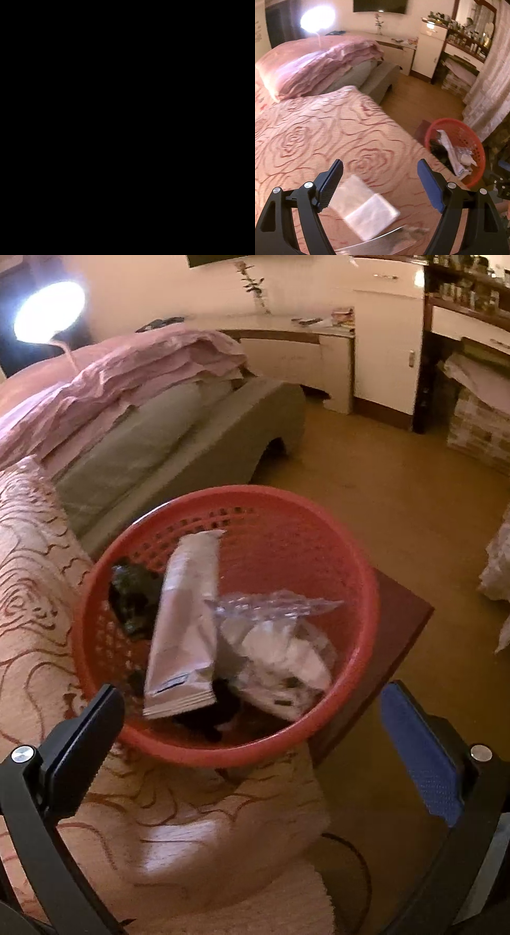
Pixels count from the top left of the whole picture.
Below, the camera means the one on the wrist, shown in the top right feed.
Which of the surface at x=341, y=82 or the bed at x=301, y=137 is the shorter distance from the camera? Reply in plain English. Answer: Looking at the surface at x=341, y=82 and the bed at x=301, y=137, what sits nearer the lens is the bed at x=301, y=137.
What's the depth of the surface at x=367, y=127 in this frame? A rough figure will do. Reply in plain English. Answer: In camera coordinates, the surface at x=367, y=127 has a depth of 223 millimetres.
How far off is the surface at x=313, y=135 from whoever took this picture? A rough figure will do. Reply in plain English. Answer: The range from the camera to the surface at x=313, y=135 is 202 millimetres.
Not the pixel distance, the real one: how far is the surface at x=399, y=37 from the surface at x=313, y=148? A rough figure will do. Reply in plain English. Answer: In the real scene, the surface at x=399, y=37 and the surface at x=313, y=148 are separated by 1885 millimetres, point to point.
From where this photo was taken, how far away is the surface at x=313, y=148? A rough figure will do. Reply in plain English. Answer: The z-distance from the camera to the surface at x=313, y=148 is 186 millimetres.
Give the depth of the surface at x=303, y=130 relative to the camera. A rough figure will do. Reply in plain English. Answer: The camera depth at the surface at x=303, y=130 is 204 millimetres.
